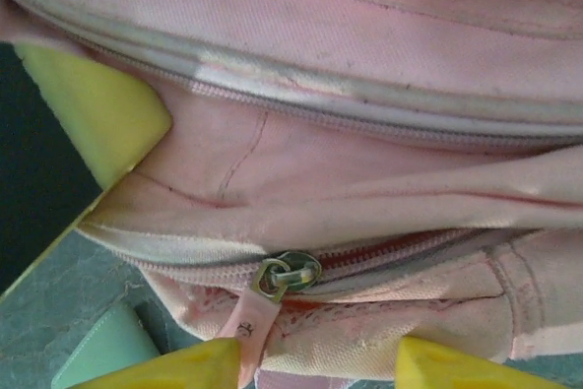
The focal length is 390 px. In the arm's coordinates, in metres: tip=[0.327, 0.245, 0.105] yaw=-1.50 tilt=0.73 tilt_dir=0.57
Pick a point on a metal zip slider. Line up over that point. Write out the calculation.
Metal zip slider: at (286, 271)
Spot straight below the gripper: (321, 354)
Error right in the image ≈ -0.007 m
Error up in the image ≈ 0.020 m
Image right, in the arm's axes = (cos(yaw), sin(yaw)) = (cos(-1.50), sin(-1.50)) = (0.071, -0.997)
Image up, in the arm's axes = (-sin(yaw), cos(yaw)) = (0.997, 0.071)
Move = error right × image right + error up × image up = -0.007 × (0.071, -0.997) + 0.020 × (0.997, 0.071) = (0.019, 0.008) m
New position = tip + move = (0.327, 0.245) + (0.019, 0.008) = (0.346, 0.253) m
Distance to move = √(0.019² + 0.008²) = 0.021 m
Lined up already (within 0.02 m)? 0.021 ≥ 0.02, so no
